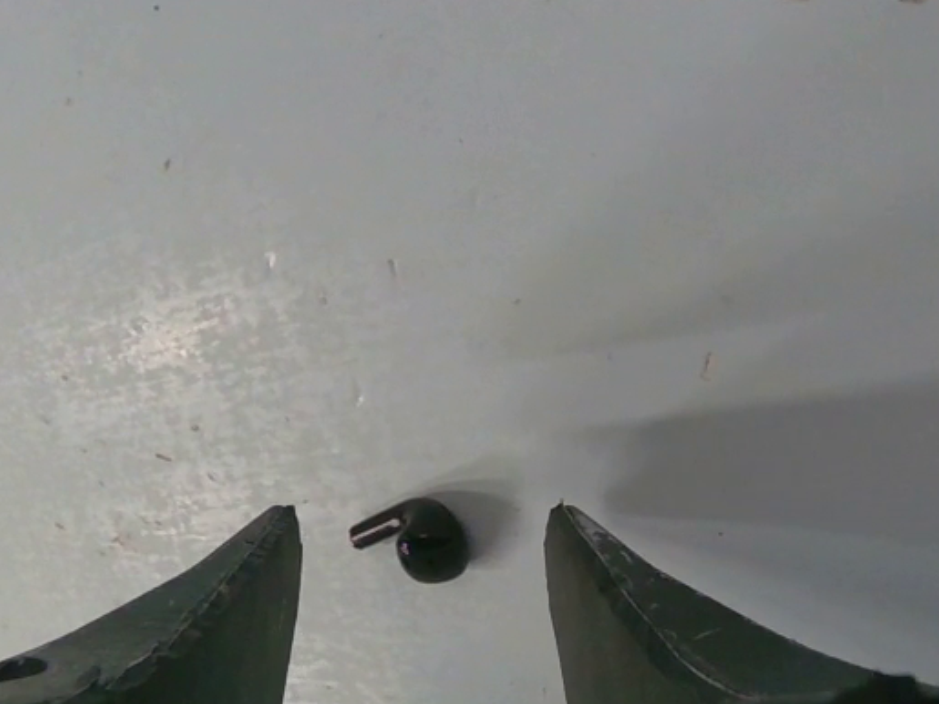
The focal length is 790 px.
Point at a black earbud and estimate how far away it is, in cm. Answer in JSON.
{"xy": [422, 520], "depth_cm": 16.7}
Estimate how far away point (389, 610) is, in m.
0.188
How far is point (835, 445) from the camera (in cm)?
12.7
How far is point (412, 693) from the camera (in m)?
0.191
